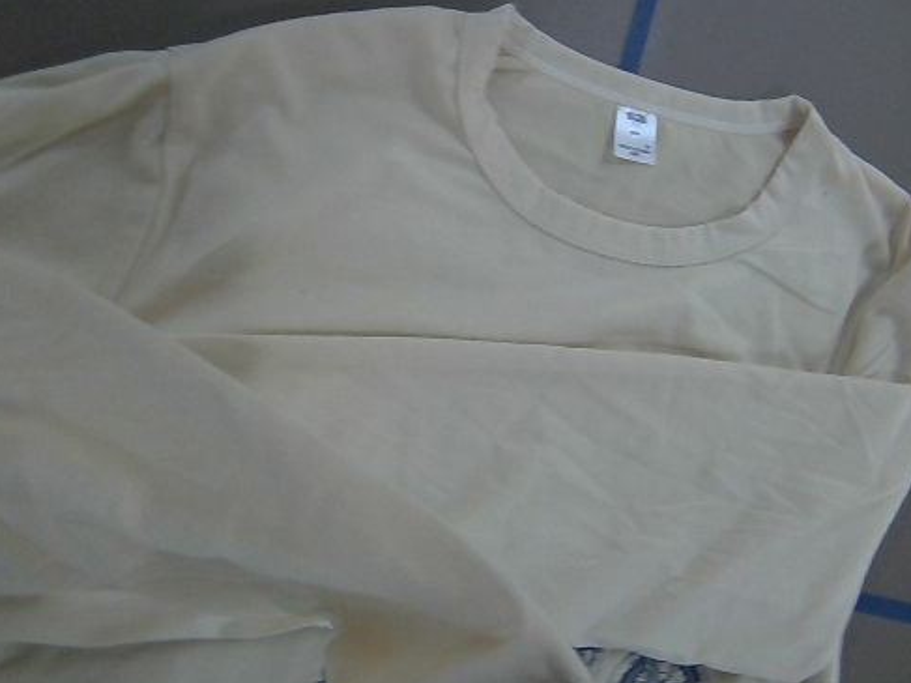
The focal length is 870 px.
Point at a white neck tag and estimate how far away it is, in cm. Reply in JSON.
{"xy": [633, 139], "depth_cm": 41.6}
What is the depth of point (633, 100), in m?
0.420
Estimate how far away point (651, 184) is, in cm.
41.9
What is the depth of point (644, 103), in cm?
42.2
